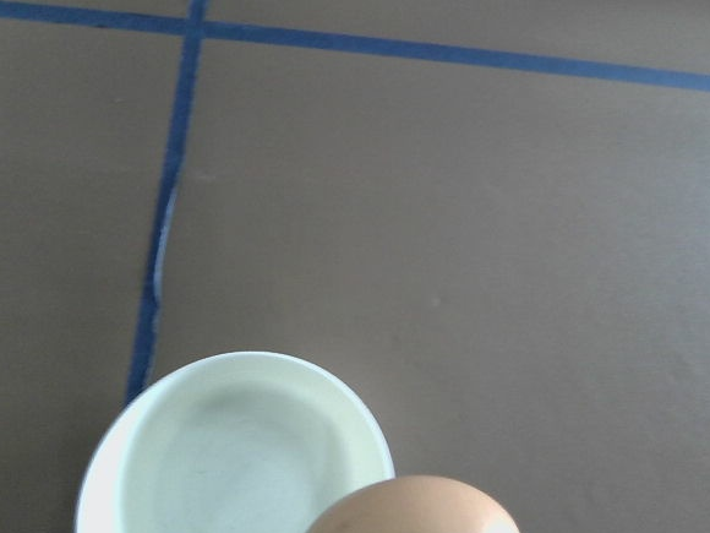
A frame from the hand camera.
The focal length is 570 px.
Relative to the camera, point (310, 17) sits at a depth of three hundred forty-seven millimetres.
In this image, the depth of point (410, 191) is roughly three hundred thirty-six millimetres.
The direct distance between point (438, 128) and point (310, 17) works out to one hundred three millimetres.
